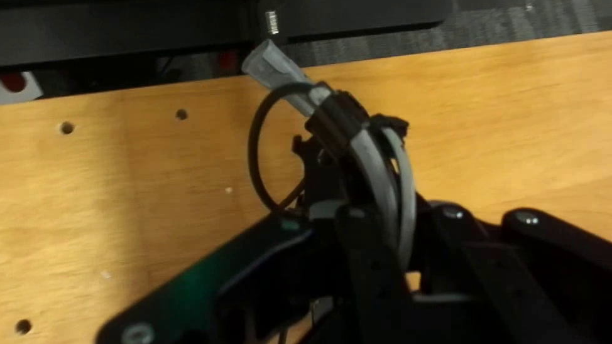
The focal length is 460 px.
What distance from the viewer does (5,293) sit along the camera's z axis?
29.4 cm

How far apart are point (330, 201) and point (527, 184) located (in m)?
0.306

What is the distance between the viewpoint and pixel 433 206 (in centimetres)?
13.3

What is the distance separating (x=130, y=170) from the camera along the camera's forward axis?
33.0 centimetres

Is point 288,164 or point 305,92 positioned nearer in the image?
point 305,92

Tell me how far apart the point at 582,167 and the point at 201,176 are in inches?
13.06

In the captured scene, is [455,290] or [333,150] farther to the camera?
[333,150]

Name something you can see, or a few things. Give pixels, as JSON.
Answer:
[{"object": "cable", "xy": [381, 179]}]

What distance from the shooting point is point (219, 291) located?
0.310 ft

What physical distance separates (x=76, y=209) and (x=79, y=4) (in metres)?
0.160

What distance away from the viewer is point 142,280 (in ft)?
1.034

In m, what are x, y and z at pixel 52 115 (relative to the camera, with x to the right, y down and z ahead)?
(-0.184, -0.041, 0.327)

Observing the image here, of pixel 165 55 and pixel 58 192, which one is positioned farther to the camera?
pixel 165 55

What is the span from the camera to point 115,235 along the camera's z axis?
0.317m

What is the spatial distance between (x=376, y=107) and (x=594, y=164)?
8.21 inches

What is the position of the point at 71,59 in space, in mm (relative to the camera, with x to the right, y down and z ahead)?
(-176, -85, 340)

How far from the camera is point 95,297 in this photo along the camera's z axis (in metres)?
0.305

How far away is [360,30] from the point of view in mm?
396
